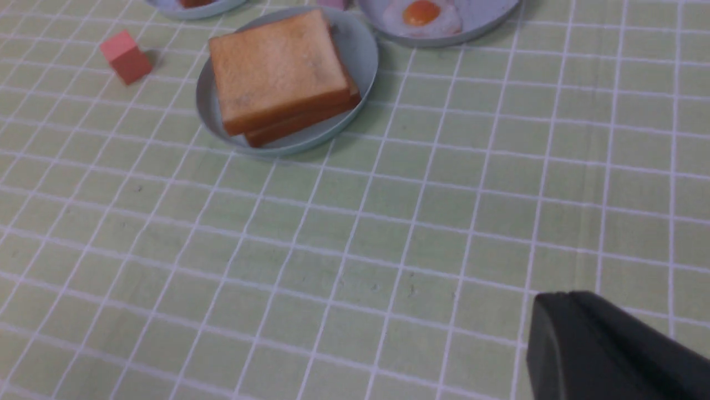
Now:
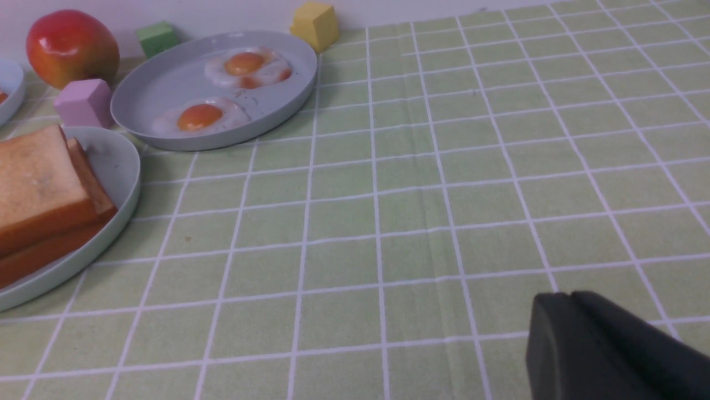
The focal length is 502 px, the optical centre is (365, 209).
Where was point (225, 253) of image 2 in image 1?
[430, 146]
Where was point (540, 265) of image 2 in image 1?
[666, 212]
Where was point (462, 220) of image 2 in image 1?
[618, 160]
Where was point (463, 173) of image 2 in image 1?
[633, 117]
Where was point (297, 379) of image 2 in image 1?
[471, 248]
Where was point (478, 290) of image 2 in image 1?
[613, 220]
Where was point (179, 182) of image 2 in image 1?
[401, 75]
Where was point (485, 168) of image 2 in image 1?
[654, 117]
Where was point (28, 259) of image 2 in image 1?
[301, 122]
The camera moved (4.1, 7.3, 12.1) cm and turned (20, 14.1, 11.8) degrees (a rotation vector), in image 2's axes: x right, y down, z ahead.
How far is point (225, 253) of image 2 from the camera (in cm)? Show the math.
Same point in image 1: (430, 146)
Lens distortion: small
With the camera's turn undone = (430, 146) rotated by (-20, -14.1, -11.8) degrees = (309, 324)
Disparity in x = 309 - 225 = 84 px
Pixels from centre = 309 - 365 = -56 px
Depth = (focal length · move right - pixels from centre · move ahead) / disparity = (502 · 4.1 - (-56) · 12.1) / 84 = (2058.2 - (-677.6)) / 84 = 2735.8 / 84 = 32.6 cm
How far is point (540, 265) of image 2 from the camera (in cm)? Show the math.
Same point in image 1: (666, 212)
Lens distortion: small
With the camera's turn undone = (666, 212) rotated by (-20, -14.1, -11.8) degrees = (538, 337)
Disparity in y = 337 - 265 = 72 px
Pixels from centre = 337 - 209 = 128 px
Depth = (focal length · move down - pixels from centre · move ahead) / disparity = (502 · 7.3 - 128 · 12.1) / 72 = (3664.6 - 1548.8) / 72 = 2115.8 / 72 = 29.4 cm
